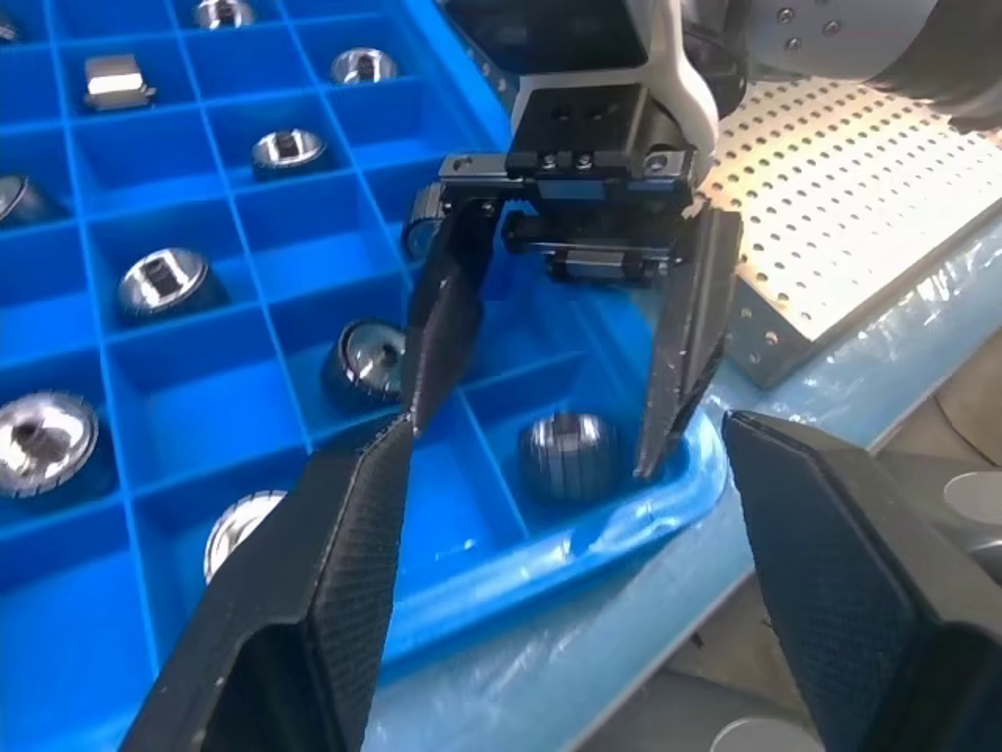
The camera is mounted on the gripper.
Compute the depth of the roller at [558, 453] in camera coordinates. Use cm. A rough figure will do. 20 centimeters
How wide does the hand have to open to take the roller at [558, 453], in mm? 33 millimeters
